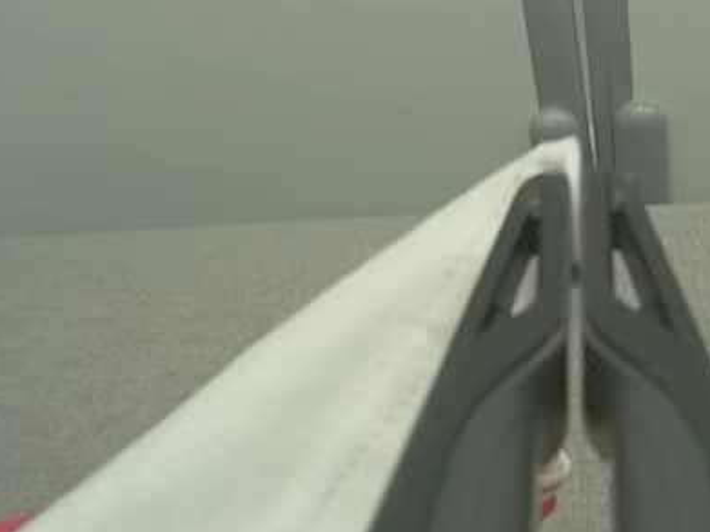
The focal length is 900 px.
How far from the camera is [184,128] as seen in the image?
0.764 meters

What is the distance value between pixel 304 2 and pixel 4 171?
0.333 m

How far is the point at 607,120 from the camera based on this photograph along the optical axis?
674 millimetres

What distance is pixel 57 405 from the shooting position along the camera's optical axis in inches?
15.28

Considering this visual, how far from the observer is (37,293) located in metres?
0.454

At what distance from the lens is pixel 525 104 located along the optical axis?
0.679 m

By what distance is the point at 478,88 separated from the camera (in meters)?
0.678

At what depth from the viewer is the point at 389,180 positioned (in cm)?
76.0

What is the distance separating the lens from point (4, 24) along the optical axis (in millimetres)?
731

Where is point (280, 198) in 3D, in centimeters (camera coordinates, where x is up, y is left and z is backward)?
(5.9, 6.2, -79.8)

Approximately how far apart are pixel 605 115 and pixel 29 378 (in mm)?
447

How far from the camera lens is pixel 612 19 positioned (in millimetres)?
614

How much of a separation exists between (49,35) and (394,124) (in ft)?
0.894

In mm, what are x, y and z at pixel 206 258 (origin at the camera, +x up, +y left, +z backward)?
(5, 68, -449)

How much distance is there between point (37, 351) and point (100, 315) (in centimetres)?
2.8

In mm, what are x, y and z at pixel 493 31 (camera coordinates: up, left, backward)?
(171, -100, -641)
